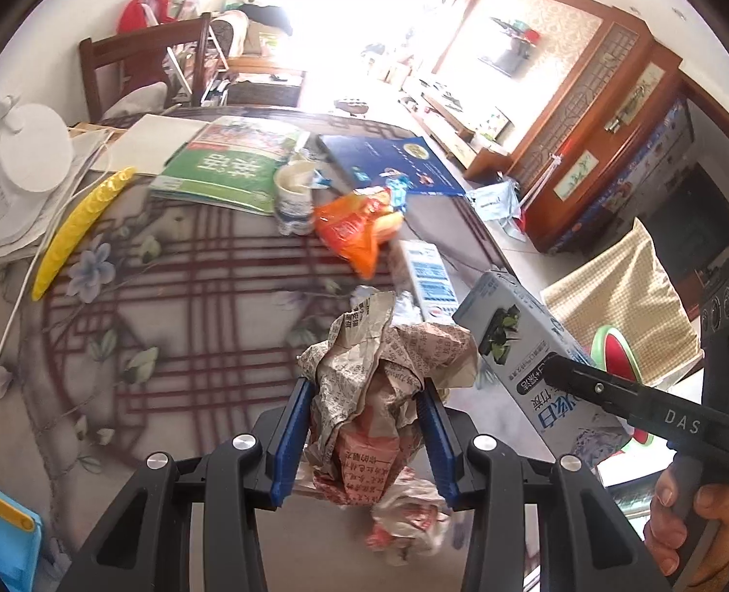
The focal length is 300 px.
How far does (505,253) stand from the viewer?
6.484ft

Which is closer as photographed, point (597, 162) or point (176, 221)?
point (176, 221)

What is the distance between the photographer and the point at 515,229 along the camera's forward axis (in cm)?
211.7

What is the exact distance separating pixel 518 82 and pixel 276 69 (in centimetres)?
221.7

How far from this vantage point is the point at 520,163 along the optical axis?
2214 mm

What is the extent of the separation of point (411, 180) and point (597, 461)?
493 millimetres

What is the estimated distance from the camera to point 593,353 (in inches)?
14.40

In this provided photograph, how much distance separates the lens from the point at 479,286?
0.20 metres

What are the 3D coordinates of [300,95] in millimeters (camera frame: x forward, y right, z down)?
(1626, -418, -1334)

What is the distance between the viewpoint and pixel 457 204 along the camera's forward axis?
0.53 m

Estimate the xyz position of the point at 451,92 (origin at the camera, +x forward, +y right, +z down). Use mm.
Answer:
(2889, 1031, -2478)

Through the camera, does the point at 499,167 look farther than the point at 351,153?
Yes

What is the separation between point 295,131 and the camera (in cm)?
47.9

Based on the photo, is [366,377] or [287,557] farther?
[287,557]

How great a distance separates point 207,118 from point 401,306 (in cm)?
52.1

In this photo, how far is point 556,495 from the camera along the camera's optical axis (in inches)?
2.03

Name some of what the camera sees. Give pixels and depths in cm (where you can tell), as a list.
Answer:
- orange snack bag (355, 224): 33.8 cm
- crumpled newspaper wad (383, 374): 9.6 cm
- crushed paper cup (294, 190): 28.4 cm
- yellow banana-shaped strip (78, 224)
- blue-white carton (430, 277): 32.5 cm
- blue folder (388, 163): 51.2 cm

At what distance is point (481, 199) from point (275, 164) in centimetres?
217.5
